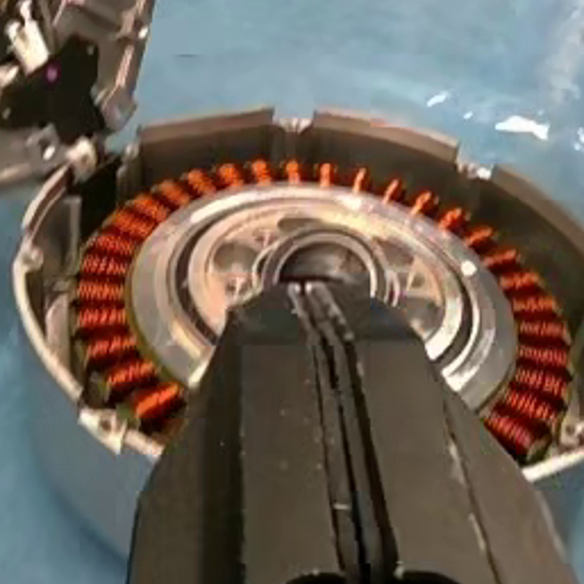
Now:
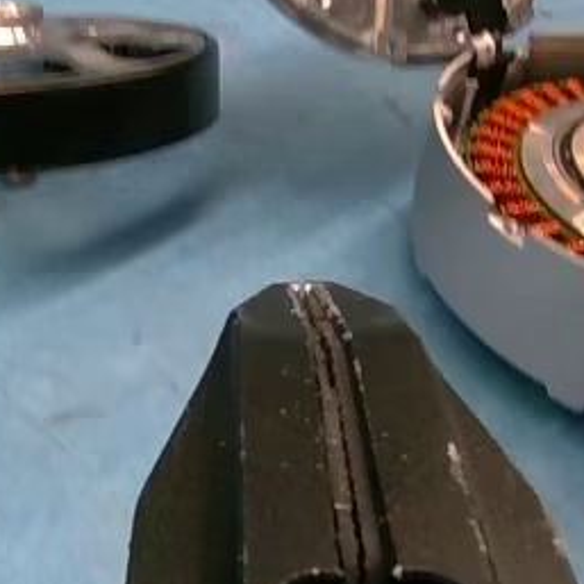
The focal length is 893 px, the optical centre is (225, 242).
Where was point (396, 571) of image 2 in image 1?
on the gripper
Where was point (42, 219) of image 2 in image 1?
out of view
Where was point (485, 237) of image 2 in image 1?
[82, 433]
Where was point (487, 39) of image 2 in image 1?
[83, 147]
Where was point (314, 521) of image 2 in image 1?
on the gripper
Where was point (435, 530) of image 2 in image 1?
on the gripper
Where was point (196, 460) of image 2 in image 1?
on the gripper
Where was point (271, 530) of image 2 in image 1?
on the gripper
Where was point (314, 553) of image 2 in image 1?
on the gripper
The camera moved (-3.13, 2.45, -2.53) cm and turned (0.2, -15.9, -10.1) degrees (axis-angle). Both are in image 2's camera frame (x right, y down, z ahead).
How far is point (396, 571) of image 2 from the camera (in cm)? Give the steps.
Same point in image 1: it moves with the camera, so can't triangulate
Depth ≈ 6.0 cm
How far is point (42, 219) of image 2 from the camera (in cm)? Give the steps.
Same point in image 1: out of view, so can't triangulate
Depth ≈ 17.6 cm
